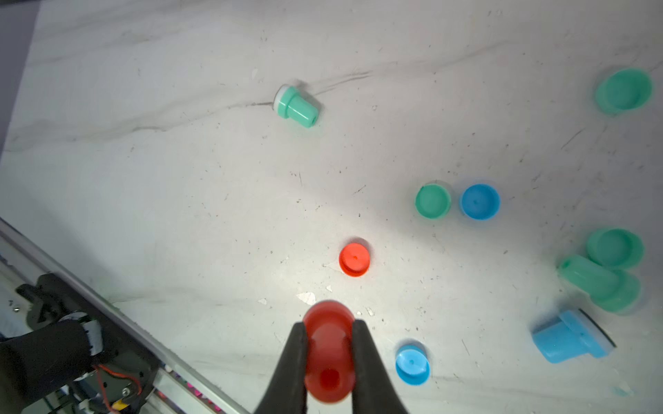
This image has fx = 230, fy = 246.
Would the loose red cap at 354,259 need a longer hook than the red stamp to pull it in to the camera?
yes
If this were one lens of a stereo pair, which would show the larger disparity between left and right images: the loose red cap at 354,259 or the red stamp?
the red stamp
